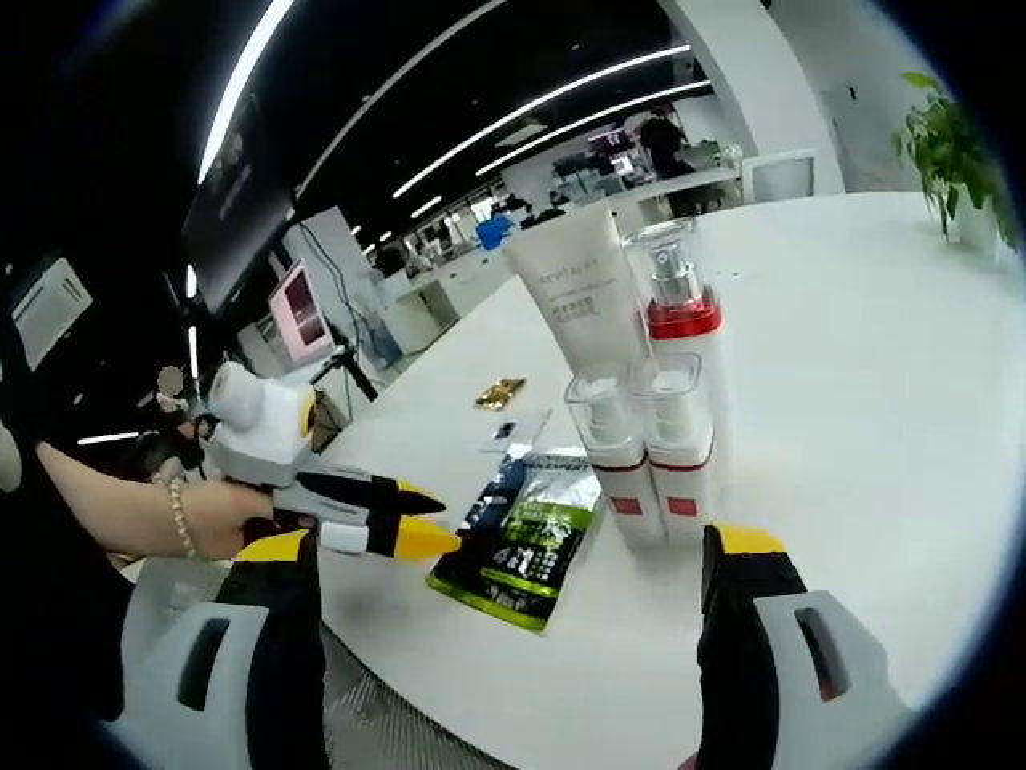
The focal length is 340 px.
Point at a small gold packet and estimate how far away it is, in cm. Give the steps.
Location: (500, 393)
Opposite edges: (485, 408), (515, 378)
Size in pixels = sqrt((515 - 485)**2 + (408 - 378)**2) = 42 px
Physical size ~ 6.0 cm
Distance = focal length * physical size / size in pixels = 340 * 6.0 / 42 = 48.6 cm
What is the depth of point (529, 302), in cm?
78.4
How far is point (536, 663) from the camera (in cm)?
14.9
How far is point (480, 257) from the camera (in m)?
2.823
